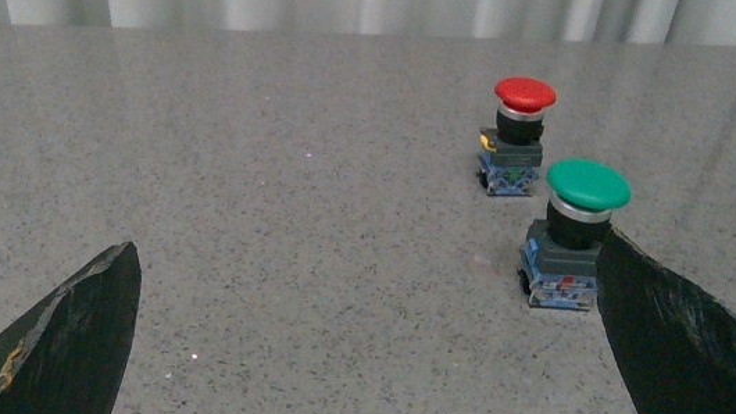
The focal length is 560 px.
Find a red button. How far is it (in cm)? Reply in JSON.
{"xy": [522, 95], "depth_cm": 34.9}
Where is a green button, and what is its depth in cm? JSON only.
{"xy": [583, 182], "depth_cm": 26.2}
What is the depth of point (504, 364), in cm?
26.1
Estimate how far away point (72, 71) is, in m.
0.566
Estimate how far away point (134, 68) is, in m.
0.573
